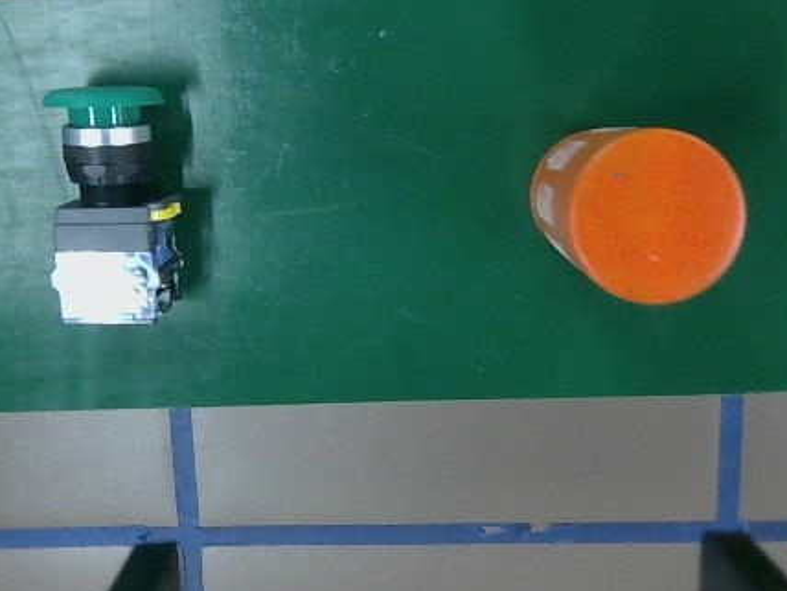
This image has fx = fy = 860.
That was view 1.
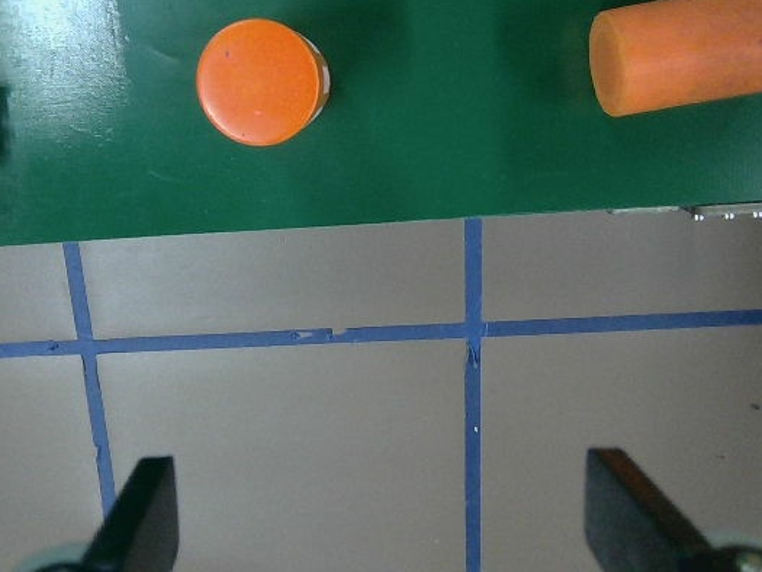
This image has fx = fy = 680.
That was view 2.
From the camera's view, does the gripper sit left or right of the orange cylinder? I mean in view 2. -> left
